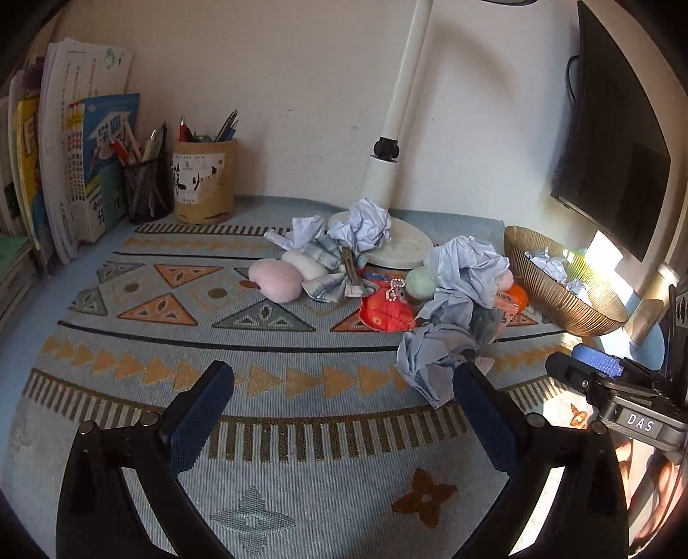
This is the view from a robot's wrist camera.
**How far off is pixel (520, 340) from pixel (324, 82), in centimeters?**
approx 44.5 cm

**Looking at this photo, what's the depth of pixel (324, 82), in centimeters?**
Pixel (324, 82) sits about 31.3 cm away.

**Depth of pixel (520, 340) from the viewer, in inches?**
9.9 in, roughly.

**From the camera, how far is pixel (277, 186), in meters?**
Around 0.407 m.

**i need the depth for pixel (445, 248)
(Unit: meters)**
Roughly 0.191 m from the viewpoint.

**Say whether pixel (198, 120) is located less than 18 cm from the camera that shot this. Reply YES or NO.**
NO

